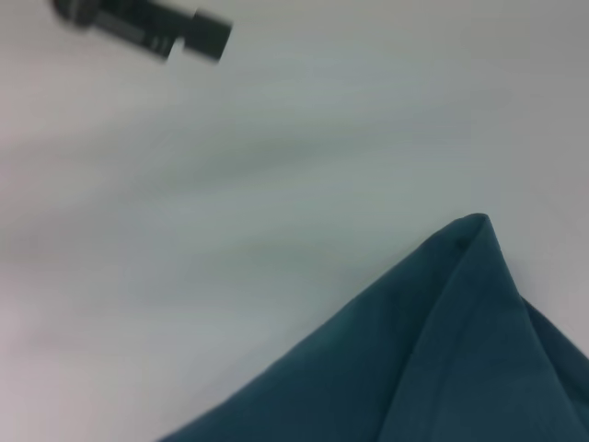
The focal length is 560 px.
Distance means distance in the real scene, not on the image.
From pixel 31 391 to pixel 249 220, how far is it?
15.6 cm

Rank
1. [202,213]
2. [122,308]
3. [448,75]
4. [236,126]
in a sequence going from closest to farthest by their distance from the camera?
[122,308], [202,213], [236,126], [448,75]

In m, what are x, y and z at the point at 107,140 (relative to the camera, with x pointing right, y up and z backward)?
(-0.136, 0.059, -0.397)

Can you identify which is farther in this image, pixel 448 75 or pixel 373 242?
pixel 448 75

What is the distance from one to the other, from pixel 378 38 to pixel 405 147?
0.471 feet

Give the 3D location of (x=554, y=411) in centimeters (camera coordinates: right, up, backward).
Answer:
(13.7, -10.1, -30.4)

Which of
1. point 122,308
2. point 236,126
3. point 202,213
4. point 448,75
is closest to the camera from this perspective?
point 122,308

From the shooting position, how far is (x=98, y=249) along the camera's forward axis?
339mm

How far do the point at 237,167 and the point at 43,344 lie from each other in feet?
0.55

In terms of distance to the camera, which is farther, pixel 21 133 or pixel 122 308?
pixel 21 133

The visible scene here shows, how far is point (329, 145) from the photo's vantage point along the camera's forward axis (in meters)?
0.42

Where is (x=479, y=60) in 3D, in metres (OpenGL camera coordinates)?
(0.164, 0.150, -0.514)

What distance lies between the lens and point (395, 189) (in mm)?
399

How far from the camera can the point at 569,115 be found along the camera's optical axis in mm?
480

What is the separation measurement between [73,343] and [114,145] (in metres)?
0.15

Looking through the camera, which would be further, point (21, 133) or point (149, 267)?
point (21, 133)

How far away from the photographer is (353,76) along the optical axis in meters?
0.48

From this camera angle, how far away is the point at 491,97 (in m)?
0.48

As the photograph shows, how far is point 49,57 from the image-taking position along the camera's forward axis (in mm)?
446

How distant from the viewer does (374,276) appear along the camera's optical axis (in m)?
0.35

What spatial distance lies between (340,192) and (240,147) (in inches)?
3.19

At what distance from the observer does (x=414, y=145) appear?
1.411ft

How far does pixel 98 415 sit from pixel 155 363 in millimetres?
37
